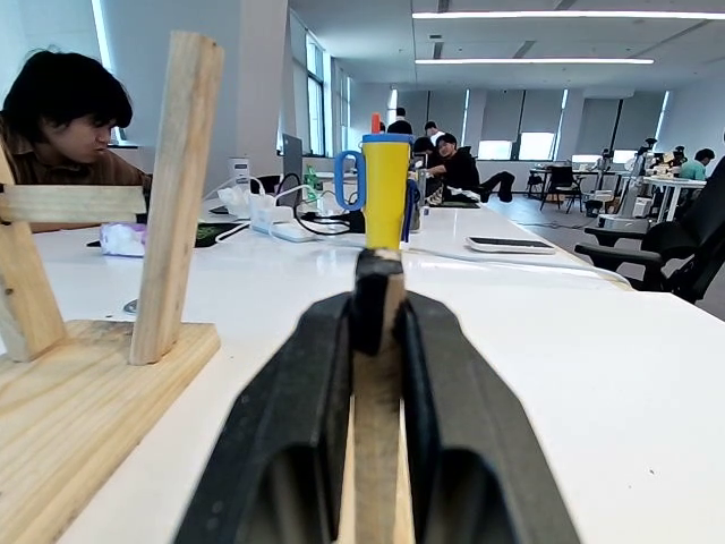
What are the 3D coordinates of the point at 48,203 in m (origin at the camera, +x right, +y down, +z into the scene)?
(-0.205, -0.055, 0.219)

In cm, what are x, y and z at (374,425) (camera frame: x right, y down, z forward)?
(0.2, 3.6, 9.1)

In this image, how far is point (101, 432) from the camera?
0.17 metres

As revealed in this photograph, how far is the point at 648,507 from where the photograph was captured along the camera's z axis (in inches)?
5.98

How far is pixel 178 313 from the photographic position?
24.5 centimetres

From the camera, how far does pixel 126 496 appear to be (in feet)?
0.51

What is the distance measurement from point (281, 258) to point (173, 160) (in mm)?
288

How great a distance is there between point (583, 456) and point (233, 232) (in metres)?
0.64

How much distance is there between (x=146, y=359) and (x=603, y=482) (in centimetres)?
26.9

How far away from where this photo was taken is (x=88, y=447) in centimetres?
16.6

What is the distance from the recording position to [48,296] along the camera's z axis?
245 mm

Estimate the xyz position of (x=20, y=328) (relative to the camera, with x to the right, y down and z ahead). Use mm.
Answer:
(-232, 26, 228)

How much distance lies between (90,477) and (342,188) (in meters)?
0.48

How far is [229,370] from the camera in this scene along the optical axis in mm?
239

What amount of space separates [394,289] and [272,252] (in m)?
0.48

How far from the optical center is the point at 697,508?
0.15m

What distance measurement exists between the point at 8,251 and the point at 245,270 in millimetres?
246

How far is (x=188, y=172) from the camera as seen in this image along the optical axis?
21.5 centimetres

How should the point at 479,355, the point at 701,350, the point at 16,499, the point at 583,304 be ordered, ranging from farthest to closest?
the point at 583,304 > the point at 701,350 > the point at 16,499 > the point at 479,355

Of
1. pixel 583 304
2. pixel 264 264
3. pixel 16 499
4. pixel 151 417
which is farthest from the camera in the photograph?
pixel 264 264

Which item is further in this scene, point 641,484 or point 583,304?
point 583,304

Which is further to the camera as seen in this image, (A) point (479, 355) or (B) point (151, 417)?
(B) point (151, 417)

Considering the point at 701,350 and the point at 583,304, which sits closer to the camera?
the point at 701,350
